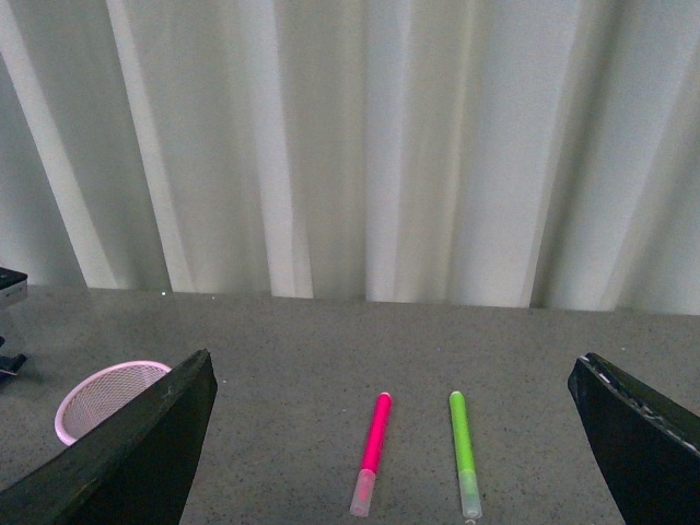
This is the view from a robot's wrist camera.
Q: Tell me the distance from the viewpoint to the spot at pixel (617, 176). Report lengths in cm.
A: 52.4
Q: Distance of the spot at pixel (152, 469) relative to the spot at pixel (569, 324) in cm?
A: 61.1
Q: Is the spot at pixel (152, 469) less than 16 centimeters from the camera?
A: yes
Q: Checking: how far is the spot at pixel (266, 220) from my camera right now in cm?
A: 59.0
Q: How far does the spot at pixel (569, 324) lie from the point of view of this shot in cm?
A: 58.7
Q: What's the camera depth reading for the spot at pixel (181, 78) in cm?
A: 51.3
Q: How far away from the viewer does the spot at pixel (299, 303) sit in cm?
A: 63.8
